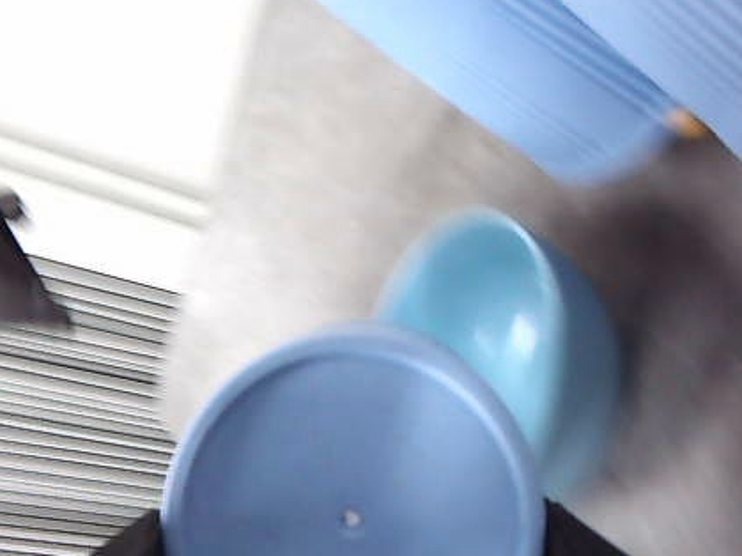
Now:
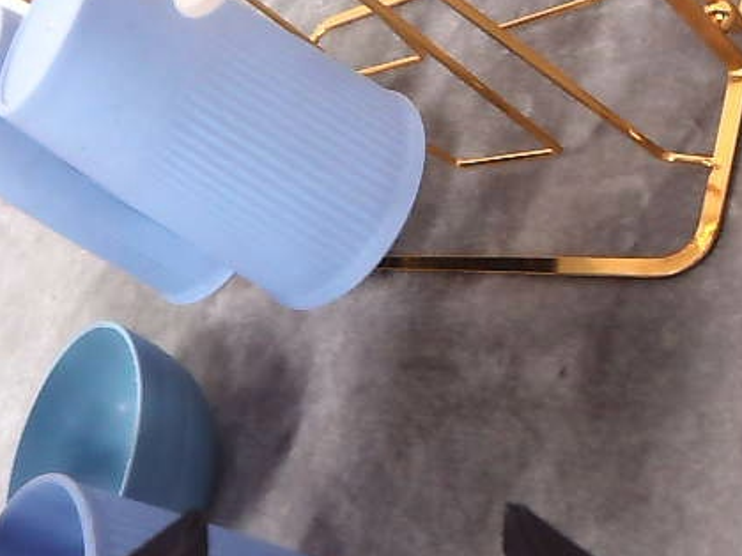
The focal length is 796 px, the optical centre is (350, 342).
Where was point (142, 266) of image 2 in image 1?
[540, 130]
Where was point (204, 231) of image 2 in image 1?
[708, 59]
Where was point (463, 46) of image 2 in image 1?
out of view
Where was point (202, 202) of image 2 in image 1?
[727, 12]
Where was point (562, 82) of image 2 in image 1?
out of view
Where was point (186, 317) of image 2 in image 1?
[536, 200]
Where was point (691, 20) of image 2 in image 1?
out of view
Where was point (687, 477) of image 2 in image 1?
out of view
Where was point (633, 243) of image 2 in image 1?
out of view
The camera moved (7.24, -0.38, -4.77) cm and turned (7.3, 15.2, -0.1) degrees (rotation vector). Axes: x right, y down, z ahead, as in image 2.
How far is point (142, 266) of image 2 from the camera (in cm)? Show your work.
Match in image 1: (540, 130)
Lens distortion: small
Without the rotation = (540, 130) rotated by (-7.3, -15.2, 0.1) degrees = (323, 240)
Parallax in x = 323 − 142 = 181 px
Pixels from centre = 323 − 350 = -27 px
Depth = (focal length × move right − pixels from centre × move ahead) / parallax = (796 × 7.24 − (-27) × (-4.77)) / 181 = (5763.04 − 128.79) / 181 = 5634.25 / 181 = 31.1 cm
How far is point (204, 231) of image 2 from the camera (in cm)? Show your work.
Match in image 1: (708, 59)
Lens distortion: small
Without the rotation = (708, 59) rotated by (-7.3, -15.2, 0.1) degrees = (469, 186)
Parallax in x = 469 − 204 = 265 px
Pixels from centre = 469 − 350 = 119 px
Depth = (focal length × move right − pixels from centre × move ahead) / parallax = (796 × 7.24 − 119 × (-4.77)) / 265 = (5763.04 − (-567.63)) / 265 = 6330.67 / 265 = 23.9 cm
